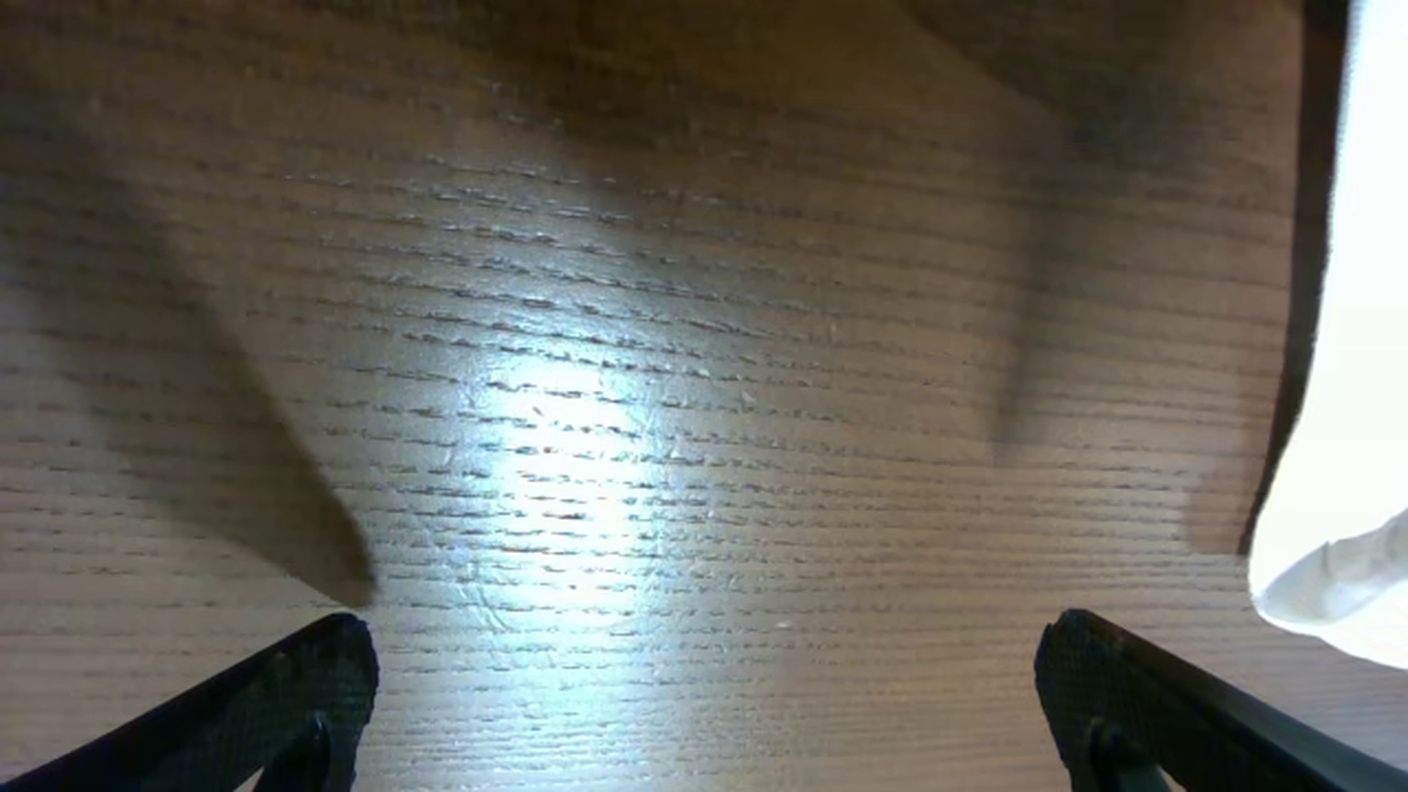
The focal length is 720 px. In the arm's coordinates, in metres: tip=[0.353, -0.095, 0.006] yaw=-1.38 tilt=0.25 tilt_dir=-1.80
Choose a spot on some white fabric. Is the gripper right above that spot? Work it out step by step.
White fabric: pixel (1332, 524)
Going straight down, the gripper lands at: (678, 560)
Error right in the picture: about 0.132 m
Error up in the picture: about -0.016 m (measured in the arm's xy plane; from this camera angle, the point appears above the landing spot)
Picture right, in the arm's axes = (cos(yaw), sin(yaw)) = (cos(-1.38), sin(-1.38)) = (0.190, -0.982)
Picture up, in the arm's axes = (-sin(yaw), cos(yaw)) = (0.982, 0.190)
Move = error right * picture right + error up * picture up = 0.132 * (0.190, -0.982) + (-0.016) * (0.982, 0.190) = (0.009, -0.133) m
New position = tip + move = (0.353, -0.095) + (0.009, -0.133) = (0.362, -0.228) m
Length of the move = sqrt(0.009^2 + (-0.133)^2) = 0.133 m
Lined up (within 0.02 m)? 0.133 >= 0.02, so no
